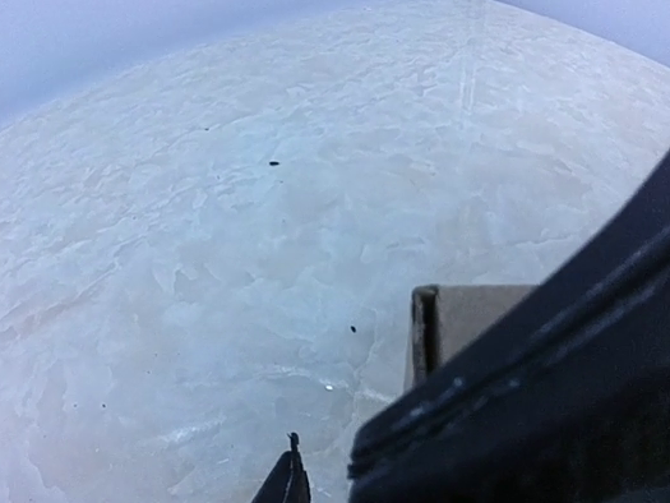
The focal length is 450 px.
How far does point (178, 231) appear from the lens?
0.745ft

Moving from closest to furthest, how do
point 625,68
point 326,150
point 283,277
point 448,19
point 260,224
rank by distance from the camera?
point 283,277 < point 260,224 < point 326,150 < point 625,68 < point 448,19

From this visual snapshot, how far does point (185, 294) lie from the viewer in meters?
0.195

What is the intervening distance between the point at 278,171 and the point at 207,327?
0.111m

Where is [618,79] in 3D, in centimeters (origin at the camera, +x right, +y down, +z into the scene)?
(26.9, -16.4, 34.9)

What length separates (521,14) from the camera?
507 millimetres

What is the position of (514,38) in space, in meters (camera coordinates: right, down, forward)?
(0.193, -0.231, 0.424)

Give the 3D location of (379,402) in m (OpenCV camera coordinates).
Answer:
(0.015, 0.053, 0.152)

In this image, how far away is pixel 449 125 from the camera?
28.6cm

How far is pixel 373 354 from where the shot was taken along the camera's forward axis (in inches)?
6.61

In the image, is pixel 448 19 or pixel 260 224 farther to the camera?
pixel 448 19

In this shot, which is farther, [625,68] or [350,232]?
[625,68]

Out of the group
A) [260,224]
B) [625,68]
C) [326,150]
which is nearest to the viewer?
[260,224]

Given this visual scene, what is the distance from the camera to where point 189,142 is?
11.55 inches

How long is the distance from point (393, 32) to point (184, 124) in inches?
10.09

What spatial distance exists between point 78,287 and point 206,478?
12.3 cm

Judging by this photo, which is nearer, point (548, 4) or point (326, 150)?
point (326, 150)

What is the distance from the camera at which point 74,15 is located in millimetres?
392

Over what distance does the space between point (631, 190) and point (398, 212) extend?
0.477 feet

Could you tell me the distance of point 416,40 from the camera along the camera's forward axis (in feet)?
1.370

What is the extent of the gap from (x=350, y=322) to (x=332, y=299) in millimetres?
14

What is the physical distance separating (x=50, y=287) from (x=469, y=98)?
0.304m

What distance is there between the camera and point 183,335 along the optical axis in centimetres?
17.9
